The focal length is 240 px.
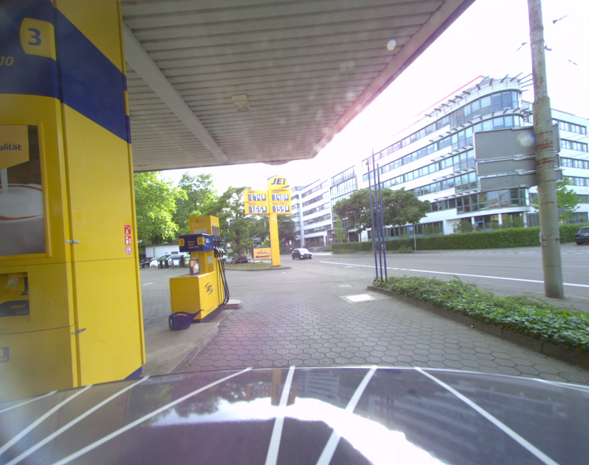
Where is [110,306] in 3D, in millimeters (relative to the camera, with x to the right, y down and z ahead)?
(-1803, 726, 2339)

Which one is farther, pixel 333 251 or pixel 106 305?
pixel 333 251

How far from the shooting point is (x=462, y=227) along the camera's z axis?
32163 mm

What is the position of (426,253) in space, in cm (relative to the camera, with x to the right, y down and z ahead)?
(1463, 240, 2687)

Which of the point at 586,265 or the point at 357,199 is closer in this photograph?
the point at 586,265

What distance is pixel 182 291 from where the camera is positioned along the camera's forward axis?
4525mm

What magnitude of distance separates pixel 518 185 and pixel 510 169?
0.47 metres

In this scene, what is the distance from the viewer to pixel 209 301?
507 cm

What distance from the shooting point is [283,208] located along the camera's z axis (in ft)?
70.0

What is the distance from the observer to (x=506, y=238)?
24.2 meters

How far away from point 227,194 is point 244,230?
4.47 metres

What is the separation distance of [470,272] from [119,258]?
1434 centimetres

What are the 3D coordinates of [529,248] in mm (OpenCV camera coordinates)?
(21686, 1540, 22536)

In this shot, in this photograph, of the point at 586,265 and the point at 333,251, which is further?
the point at 333,251

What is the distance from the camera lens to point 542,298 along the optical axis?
257 inches

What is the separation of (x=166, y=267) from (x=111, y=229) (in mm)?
27861

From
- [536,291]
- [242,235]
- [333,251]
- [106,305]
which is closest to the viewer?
[106,305]

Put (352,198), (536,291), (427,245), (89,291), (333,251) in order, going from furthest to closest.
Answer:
(333,251)
(352,198)
(427,245)
(536,291)
(89,291)

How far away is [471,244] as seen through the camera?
26254 millimetres

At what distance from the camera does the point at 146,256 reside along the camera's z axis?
1380 inches

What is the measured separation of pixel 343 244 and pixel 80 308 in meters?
47.9

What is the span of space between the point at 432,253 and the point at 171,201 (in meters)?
36.6

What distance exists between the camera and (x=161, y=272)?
22.8 metres
